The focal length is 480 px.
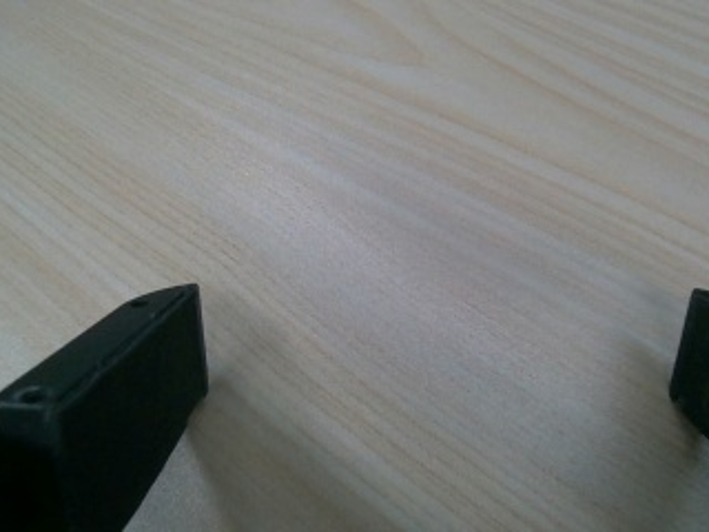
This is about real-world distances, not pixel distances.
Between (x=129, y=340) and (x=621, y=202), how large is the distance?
109 mm

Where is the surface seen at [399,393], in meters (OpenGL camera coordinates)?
(0.009, -0.026, -0.096)

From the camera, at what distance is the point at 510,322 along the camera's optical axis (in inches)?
3.97

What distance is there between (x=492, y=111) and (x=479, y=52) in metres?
0.024

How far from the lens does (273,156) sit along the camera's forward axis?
4.94 inches

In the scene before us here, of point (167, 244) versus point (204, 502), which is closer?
point (204, 502)

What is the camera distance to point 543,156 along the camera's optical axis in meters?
0.120

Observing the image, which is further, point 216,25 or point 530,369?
point 216,25

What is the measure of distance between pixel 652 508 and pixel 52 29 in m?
0.200

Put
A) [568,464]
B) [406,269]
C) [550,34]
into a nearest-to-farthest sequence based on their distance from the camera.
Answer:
[568,464]
[406,269]
[550,34]

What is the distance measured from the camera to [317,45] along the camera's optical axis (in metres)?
0.144

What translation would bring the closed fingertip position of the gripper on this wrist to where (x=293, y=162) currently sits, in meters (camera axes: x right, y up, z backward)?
(-0.032, 0.033, -0.013)

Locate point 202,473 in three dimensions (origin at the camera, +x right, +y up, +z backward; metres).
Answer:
(-0.028, -0.039, -0.092)

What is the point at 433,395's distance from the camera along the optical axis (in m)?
0.095

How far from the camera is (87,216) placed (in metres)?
0.121

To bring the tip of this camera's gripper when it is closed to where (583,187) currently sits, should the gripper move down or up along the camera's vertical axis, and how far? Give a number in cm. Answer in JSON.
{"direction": "up", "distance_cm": 2.6}

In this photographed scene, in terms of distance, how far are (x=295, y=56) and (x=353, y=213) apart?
58 millimetres

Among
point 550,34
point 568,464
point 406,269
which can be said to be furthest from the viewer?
point 550,34

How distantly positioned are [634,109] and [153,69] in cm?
13.6

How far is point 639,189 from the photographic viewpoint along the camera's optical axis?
0.374 feet

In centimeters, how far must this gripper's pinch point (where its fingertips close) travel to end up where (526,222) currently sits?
2.9

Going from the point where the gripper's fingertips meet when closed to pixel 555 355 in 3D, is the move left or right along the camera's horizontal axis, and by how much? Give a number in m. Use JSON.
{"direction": "right", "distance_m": 0.025}

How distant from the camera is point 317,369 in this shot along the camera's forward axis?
3.92 inches

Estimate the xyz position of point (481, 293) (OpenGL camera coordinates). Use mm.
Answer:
(28, -6, -104)

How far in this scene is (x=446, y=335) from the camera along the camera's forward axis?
0.101 metres
